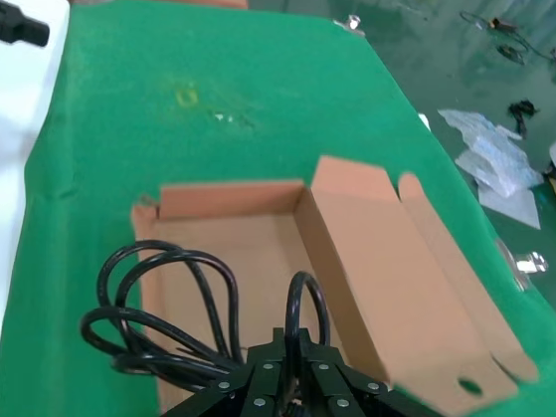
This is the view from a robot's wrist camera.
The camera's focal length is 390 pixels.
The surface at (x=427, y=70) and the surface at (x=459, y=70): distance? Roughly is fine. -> 0.3 m.
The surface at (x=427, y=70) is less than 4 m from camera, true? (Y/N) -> Y.
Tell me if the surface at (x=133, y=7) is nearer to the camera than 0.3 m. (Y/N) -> N.
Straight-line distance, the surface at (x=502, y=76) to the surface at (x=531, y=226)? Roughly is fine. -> 1.5 m.
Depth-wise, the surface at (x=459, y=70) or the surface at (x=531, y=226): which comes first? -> The surface at (x=531, y=226).
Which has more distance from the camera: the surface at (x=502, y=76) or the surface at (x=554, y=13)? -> The surface at (x=554, y=13).
